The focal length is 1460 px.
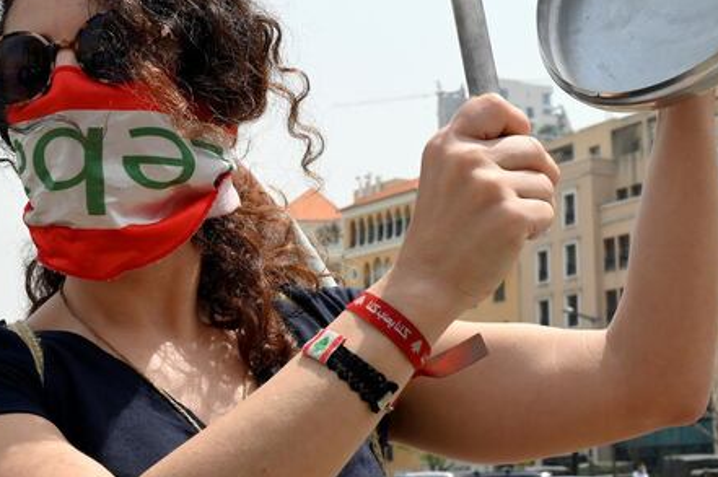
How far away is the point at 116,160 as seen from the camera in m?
1.76

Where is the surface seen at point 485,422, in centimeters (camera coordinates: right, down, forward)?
(18, 25, 203)

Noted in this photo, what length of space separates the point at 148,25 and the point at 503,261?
69 cm

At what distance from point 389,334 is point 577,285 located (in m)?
74.4

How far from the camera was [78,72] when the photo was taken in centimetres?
180

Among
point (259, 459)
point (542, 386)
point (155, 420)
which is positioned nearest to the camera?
point (259, 459)

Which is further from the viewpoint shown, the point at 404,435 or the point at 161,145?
the point at 404,435

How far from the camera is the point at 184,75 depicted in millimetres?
1900

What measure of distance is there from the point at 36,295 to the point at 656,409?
89 cm

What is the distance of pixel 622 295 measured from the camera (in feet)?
6.51

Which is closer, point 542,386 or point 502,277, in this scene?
point 502,277

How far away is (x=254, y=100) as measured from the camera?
77.9 inches

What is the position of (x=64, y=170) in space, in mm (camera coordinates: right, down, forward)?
(-362, -84, 1782)

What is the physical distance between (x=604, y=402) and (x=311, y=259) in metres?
0.51

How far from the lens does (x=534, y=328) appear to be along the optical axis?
2068 mm

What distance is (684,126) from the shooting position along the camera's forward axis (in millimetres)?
1873

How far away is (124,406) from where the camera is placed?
5.56 ft

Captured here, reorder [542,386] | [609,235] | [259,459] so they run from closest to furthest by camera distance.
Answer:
[259,459] < [542,386] < [609,235]

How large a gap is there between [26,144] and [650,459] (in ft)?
229

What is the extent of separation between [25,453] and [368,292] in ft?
1.30

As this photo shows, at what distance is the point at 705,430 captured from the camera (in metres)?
65.7

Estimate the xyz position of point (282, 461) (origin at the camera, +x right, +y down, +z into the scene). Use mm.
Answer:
(-70, 202, 1331)

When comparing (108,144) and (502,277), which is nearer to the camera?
(502,277)
